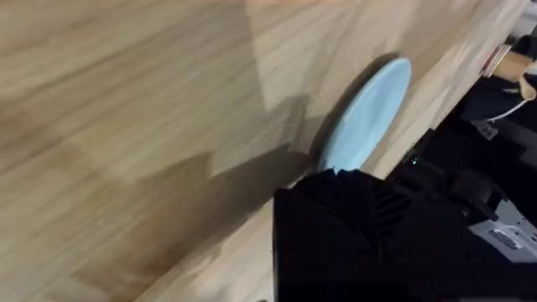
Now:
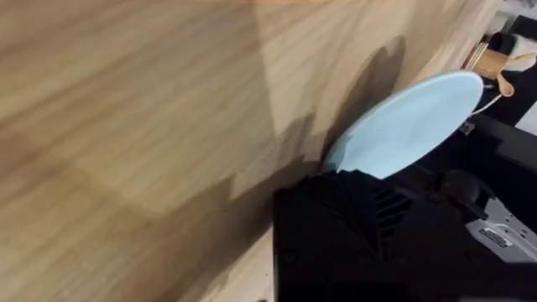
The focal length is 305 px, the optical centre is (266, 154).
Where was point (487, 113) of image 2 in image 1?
[512, 119]
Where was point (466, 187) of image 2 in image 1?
[477, 187]
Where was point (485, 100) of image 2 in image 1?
[509, 105]
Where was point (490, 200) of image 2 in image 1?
[502, 201]
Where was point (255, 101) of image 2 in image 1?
[260, 79]
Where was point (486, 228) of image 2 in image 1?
[496, 229]
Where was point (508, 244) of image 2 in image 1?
[518, 246]
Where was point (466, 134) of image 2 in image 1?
[489, 139]
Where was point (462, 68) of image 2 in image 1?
[484, 68]
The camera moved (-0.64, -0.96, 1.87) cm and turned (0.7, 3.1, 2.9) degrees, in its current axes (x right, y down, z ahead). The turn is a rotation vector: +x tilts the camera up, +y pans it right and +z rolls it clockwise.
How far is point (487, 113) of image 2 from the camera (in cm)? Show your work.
Match in image 1: (512, 119)
Lens distortion: small
Corrected for the turn = (512, 119) rotated by (-0.7, -3.1, -2.9) degrees = (484, 113)
Shift in x = 484 - 487 = -3 px, too small to triangulate
Depth by eye ~ 210.3 cm
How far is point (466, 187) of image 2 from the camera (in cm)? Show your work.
Match in image 1: (477, 187)
Lens distortion: small
Corrected for the turn = (477, 187) rotated by (-0.7, -3.1, -2.9) degrees = (455, 180)
Shift in x = 455 - 466 = -11 px
Pixels from centre = 455 - 266 = 189 px
Depth = (focal length * move right - pixels from centre * move ahead) / shift = (305 * (-0.64) - 189 * 1.87) / (-11) = (-195.2 - 353.43) / (-11) = -548.63 / (-11) = 49.9 cm
